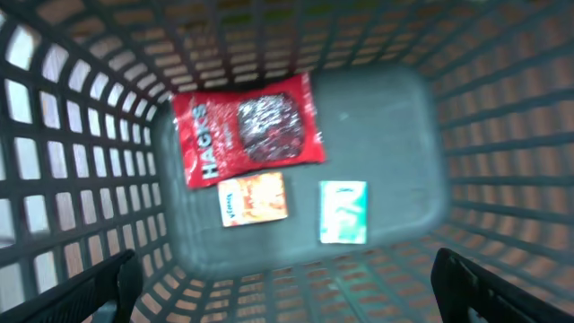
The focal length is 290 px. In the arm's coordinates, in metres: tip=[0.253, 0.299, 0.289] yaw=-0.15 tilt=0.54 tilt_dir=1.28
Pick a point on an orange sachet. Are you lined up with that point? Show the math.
Orange sachet: pixel (253, 199)
Spot straight below the gripper: (269, 206)
Offset right in the picture ≈ -0.018 m
Offset up in the picture ≈ 0.008 m
Picture right, in the arm's axes = (cos(yaw), sin(yaw)) = (cos(-0.15), sin(-0.15)) = (0.989, -0.149)
Picture up, in the arm's axes = (-sin(yaw), cos(yaw)) = (0.149, 0.989)
Move = offset right · picture right + offset up · picture up = -0.018 · (0.989, -0.149) + 0.008 · (0.149, 0.989) = (-0.017, 0.011) m
Goal = tip + move = (0.253, 0.299) + (-0.017, 0.011) = (0.236, 0.310) m
Length of the move = √((-0.017)² + 0.011²) = 0.02025 m
Lined up (within 0.02 m)? 0.02025 ≥ 0.02, so no
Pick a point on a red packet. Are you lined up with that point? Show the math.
Red packet: pixel (247, 130)
Spot straight below the gripper: (269, 206)
Offset right in the picture ≈ -0.027 m
Offset up in the picture ≈ 0.088 m
Picture right, in the arm's axes = (cos(yaw), sin(yaw)) = (cos(-0.15), sin(-0.15)) = (0.989, -0.149)
Picture up, in the arm's axes = (-sin(yaw), cos(yaw)) = (0.149, 0.989)
Move = offset right · picture right + offset up · picture up = -0.027 · (0.989, -0.149) + 0.088 · (0.149, 0.989) = (-0.014, 0.091) m
Goal = tip + move = (0.253, 0.299) + (-0.014, 0.091) = (0.239, 0.390) m
Length of the move = √((-0.014)² + 0.091²) = 0.092 m
Lined up (within 0.02 m)? 0.092 ≥ 0.02, so no
